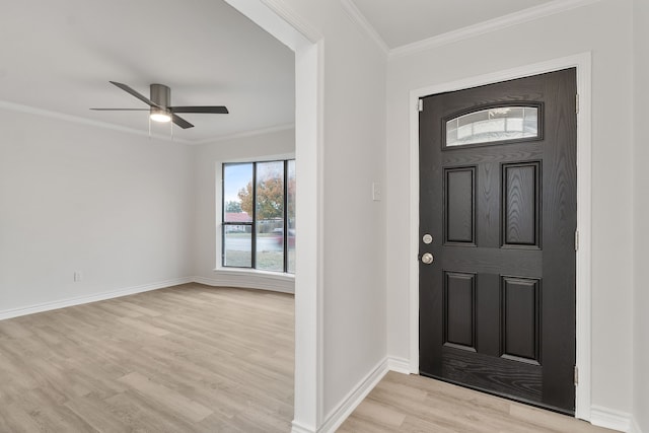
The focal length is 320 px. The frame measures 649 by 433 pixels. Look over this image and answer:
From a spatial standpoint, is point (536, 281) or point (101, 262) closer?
point (536, 281)

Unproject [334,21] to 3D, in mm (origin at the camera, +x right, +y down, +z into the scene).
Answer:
(58, -1166, 1940)

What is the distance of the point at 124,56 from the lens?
280 centimetres

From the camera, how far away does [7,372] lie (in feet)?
8.61

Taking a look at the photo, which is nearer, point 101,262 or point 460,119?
point 460,119

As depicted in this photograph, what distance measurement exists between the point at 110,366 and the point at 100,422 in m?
0.85

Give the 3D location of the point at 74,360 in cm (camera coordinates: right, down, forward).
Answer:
(-219, 126, 284)

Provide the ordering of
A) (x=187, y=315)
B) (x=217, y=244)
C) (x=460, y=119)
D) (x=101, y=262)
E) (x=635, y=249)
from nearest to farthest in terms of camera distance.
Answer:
1. (x=635, y=249)
2. (x=460, y=119)
3. (x=187, y=315)
4. (x=101, y=262)
5. (x=217, y=244)

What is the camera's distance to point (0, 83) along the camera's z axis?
343 centimetres

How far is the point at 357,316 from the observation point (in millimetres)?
2211

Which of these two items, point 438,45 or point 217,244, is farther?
point 217,244

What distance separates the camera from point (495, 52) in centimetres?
226

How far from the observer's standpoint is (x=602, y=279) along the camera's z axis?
76.2 inches

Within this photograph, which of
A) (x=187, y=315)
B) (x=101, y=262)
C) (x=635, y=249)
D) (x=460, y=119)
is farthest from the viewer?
(x=101, y=262)

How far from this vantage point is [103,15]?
7.32 feet

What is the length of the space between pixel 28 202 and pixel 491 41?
545 centimetres

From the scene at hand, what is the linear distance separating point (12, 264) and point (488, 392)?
5.40 meters

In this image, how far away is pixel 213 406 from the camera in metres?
2.15

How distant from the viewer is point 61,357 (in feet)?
9.55

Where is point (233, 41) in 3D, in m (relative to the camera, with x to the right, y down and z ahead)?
(-0.73, -1.40, 2.59)

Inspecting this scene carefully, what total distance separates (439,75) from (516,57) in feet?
1.65

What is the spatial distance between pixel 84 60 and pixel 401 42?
108 inches

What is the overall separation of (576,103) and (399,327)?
1952mm
